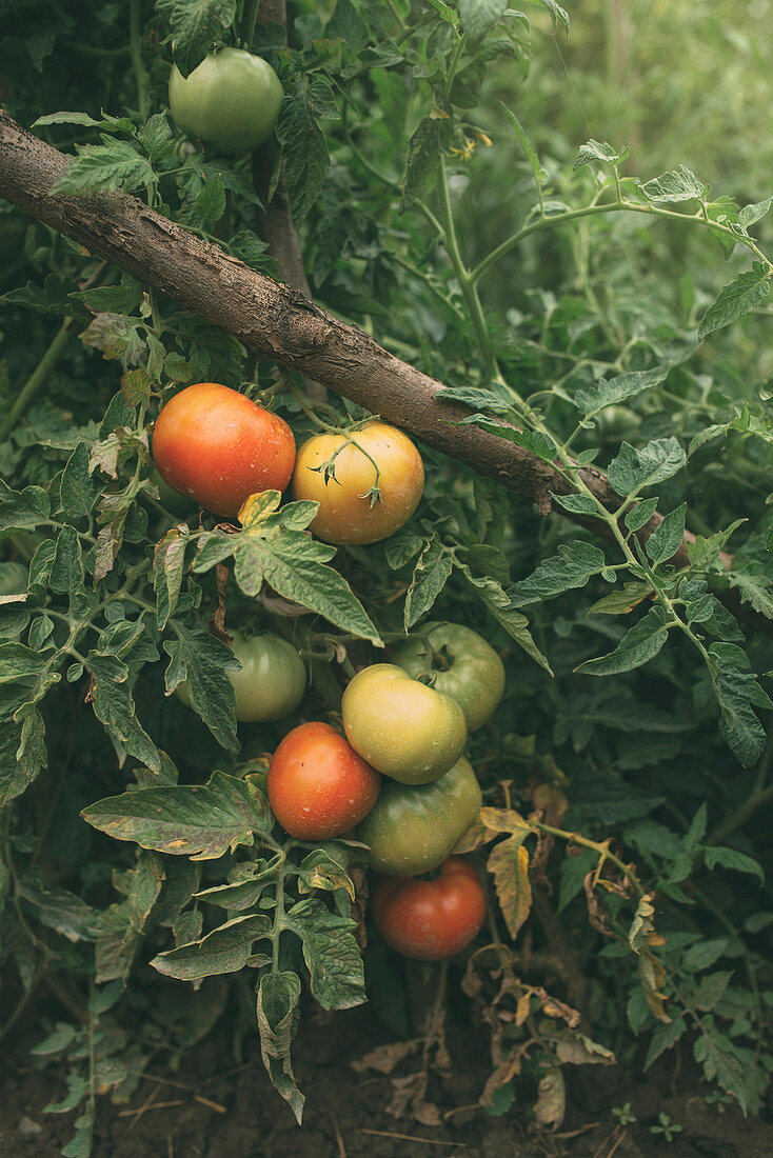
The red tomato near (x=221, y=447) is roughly 7 centimeters across.
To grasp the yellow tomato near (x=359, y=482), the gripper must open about 7 centimeters.
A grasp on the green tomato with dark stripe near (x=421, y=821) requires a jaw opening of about 7 centimeters.
